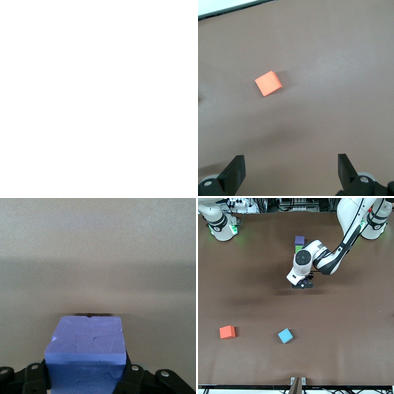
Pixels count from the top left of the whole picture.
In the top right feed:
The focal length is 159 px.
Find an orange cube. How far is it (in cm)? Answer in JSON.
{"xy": [268, 83], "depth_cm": 50.6}
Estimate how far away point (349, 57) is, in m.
0.552
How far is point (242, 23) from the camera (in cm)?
55.2
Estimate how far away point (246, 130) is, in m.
0.580
